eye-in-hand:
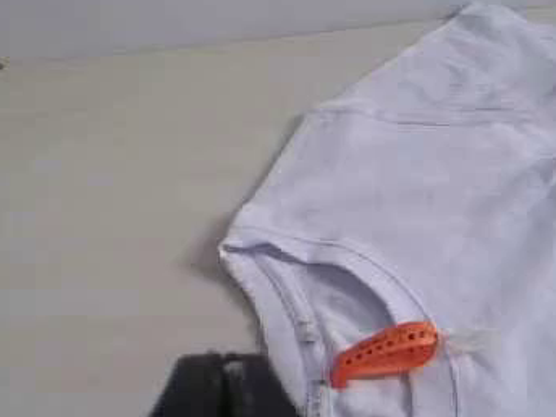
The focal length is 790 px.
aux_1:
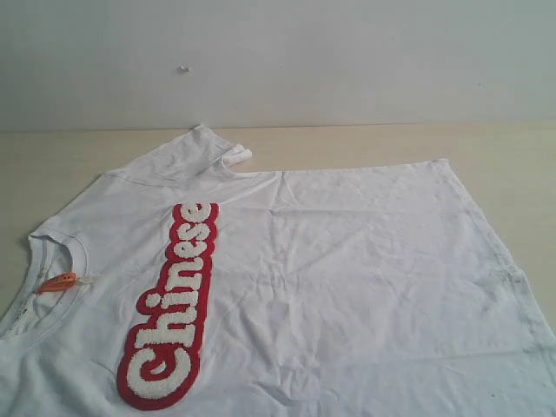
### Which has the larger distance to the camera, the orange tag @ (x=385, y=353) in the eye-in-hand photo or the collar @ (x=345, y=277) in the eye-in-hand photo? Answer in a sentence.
The collar is deeper.

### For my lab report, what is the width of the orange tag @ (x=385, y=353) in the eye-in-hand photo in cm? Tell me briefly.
Best guess: 1.9 centimeters.

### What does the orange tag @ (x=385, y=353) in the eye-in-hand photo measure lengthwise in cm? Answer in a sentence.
I'd put the orange tag @ (x=385, y=353) in the eye-in-hand photo at 5.2 centimeters.

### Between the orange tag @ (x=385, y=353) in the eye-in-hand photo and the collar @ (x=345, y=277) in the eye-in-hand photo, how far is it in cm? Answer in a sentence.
I'd say 6.8 centimeters.

